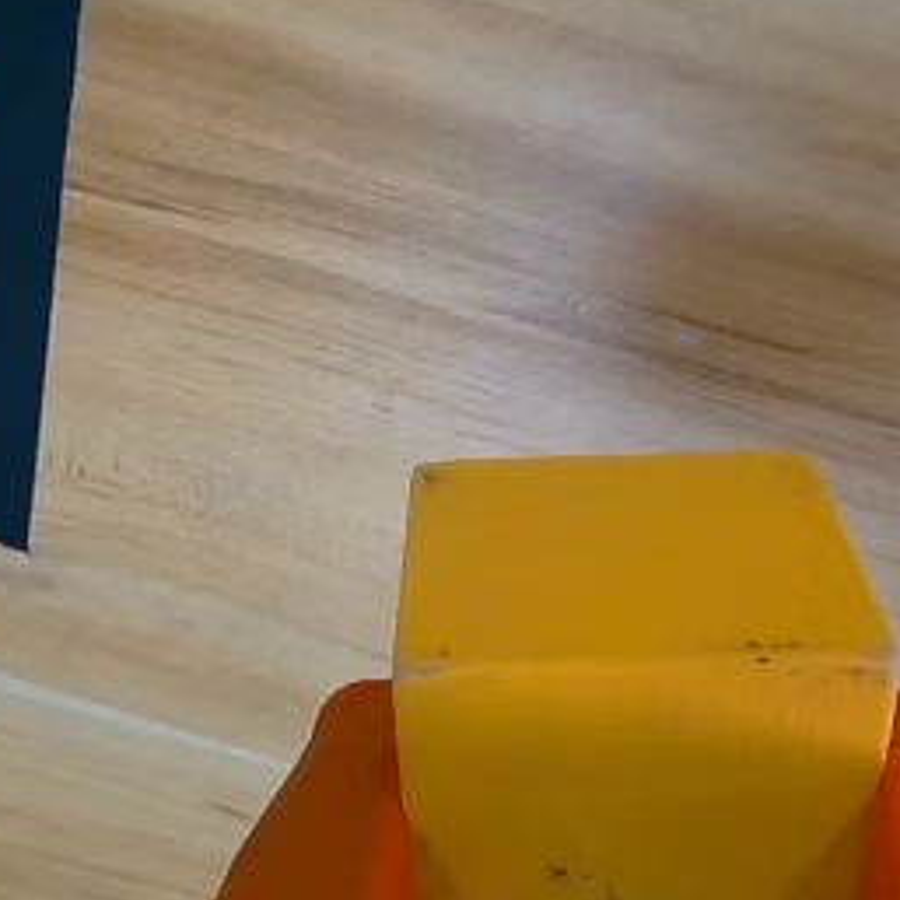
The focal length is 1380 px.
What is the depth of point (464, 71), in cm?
20.7
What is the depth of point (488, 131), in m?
0.210
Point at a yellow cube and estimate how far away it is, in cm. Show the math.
Position in the image: (642, 642)
Edge pixels: (401, 741), (887, 725)
Size in the image = √((887 − 401)² + (741 − 725)²) = 486 px
Physical size ≈ 4.2 cm
Depth = focal length × physical size ÷ size in the image = 1380 × 4.2 ÷ 486 = 11.9 cm
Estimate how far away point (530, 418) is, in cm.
22.8
